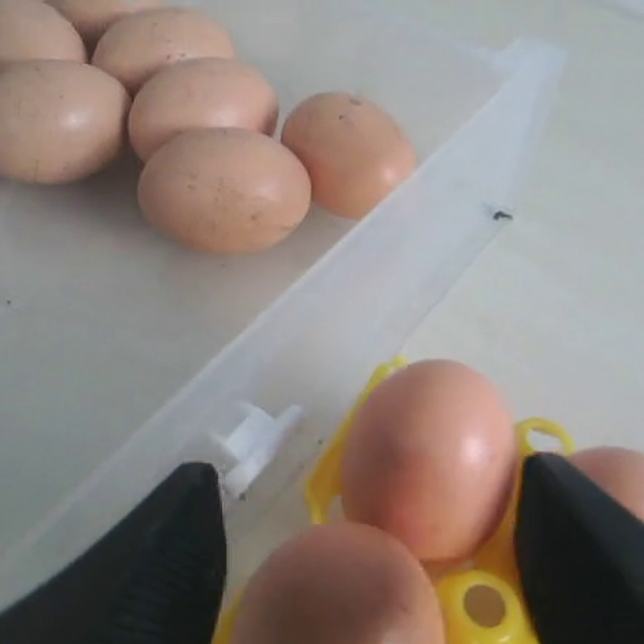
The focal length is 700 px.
What is the depth gap between the gripper fingertips and the brown egg located at (46, 120), along the approach direction only?
Options: 15.2 centimeters | 27.6 centimeters | 91.4 centimeters | 50.3 centimeters
-> 15.2 centimeters
tool tip to the yellow tray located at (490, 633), distance please
Options: 14.7 centimeters | 3.3 centimeters | 6.9 centimeters
-> 3.3 centimeters
How far above or below the gripper's pointing line is the brown egg located at (46, 120) in the wrist camera image?
Options: up 5.1 centimeters | down 5.1 centimeters
-> up 5.1 centimeters
Is the brown egg located at (46, 120) to the gripper's left or to its right?
Options: right | left
-> left
